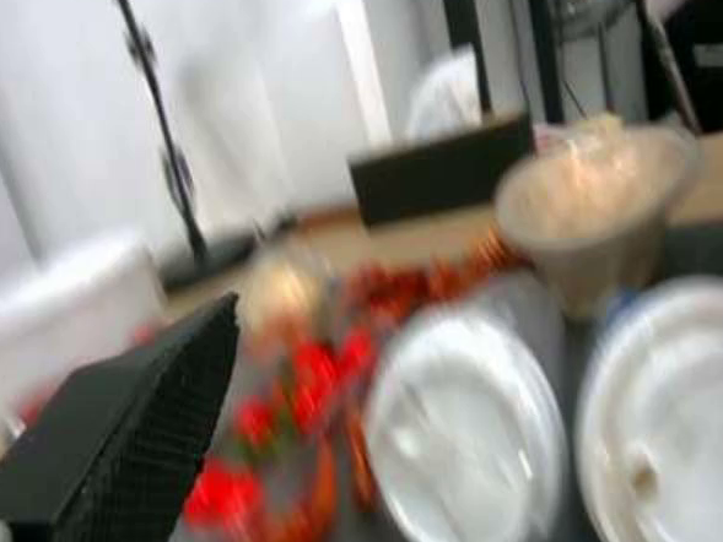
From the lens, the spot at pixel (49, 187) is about 136.6 centimetres away.
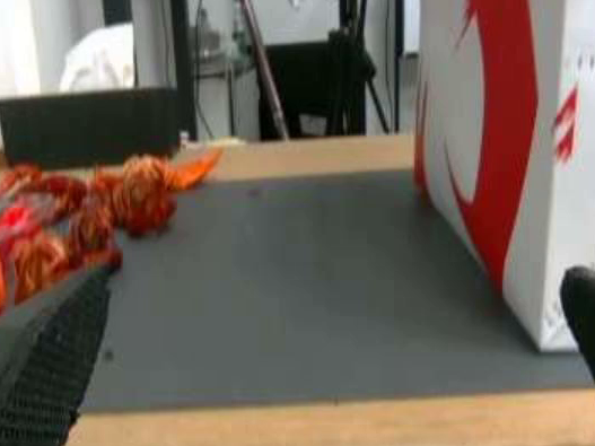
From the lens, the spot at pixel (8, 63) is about 82.1 centimetres away.
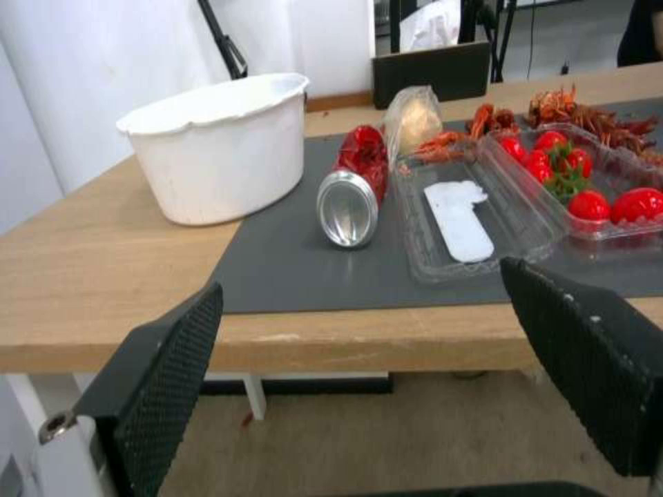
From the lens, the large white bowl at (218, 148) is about 34.6 centimetres away.
